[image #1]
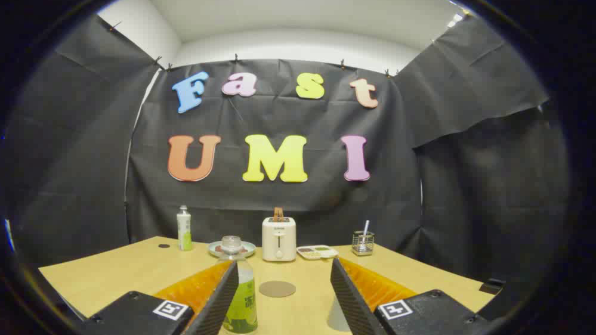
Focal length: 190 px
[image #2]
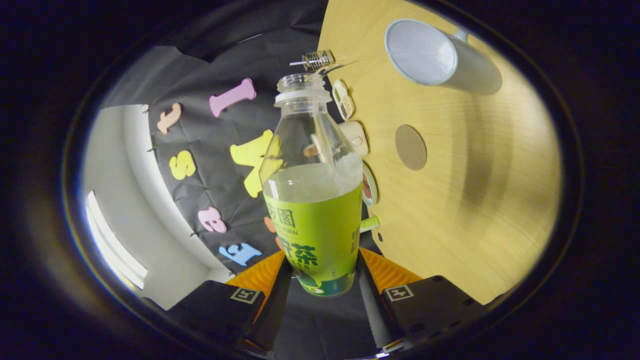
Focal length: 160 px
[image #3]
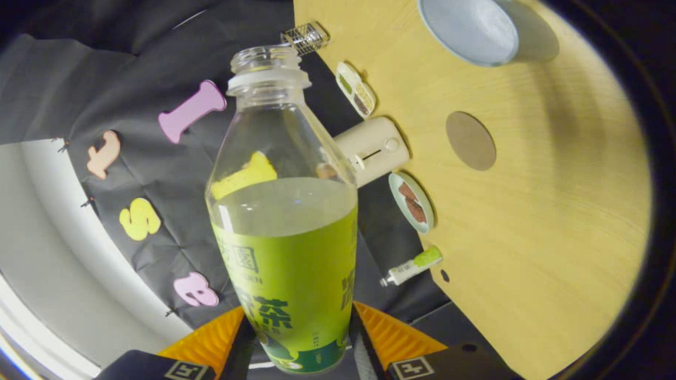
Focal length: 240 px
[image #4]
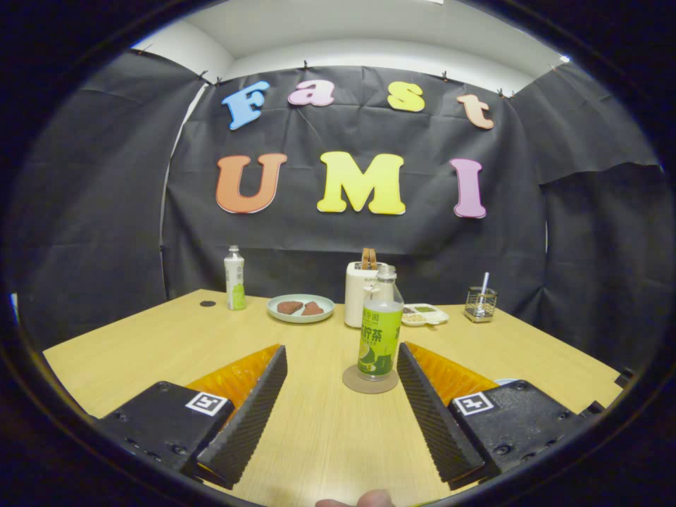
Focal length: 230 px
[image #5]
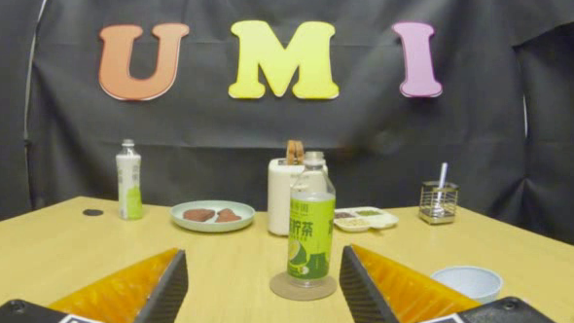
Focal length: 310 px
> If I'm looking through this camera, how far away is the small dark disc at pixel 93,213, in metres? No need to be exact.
approximately 0.64 m
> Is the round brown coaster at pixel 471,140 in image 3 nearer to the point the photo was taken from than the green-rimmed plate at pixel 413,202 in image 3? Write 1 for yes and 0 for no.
1
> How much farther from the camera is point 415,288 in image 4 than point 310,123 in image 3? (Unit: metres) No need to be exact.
0.73 m
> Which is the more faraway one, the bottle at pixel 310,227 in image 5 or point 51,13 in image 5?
point 51,13 in image 5
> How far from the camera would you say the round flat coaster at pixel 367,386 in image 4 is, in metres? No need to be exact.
approximately 0.28 m
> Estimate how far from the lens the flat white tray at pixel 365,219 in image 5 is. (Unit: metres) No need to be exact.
approximately 0.70 m
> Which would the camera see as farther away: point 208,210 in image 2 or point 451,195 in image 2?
point 208,210 in image 2
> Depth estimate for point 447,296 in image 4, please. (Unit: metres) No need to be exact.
approximately 0.81 m
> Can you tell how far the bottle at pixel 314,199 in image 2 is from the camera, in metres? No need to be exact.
approximately 0.08 m
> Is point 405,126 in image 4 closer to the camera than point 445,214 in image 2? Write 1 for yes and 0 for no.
0
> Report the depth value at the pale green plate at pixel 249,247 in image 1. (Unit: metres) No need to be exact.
approximately 0.70 m
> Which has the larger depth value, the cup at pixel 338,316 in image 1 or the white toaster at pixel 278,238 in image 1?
the white toaster
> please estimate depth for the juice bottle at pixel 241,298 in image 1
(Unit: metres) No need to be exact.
approximately 0.18 m
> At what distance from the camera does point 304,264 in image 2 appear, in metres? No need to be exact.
approximately 0.09 m
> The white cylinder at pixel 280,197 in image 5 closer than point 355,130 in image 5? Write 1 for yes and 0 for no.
1
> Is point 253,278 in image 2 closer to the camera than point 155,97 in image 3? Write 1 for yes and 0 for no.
1
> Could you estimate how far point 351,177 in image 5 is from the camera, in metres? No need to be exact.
approximately 0.92 m
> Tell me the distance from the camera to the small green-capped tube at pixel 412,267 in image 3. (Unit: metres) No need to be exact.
approximately 0.66 m
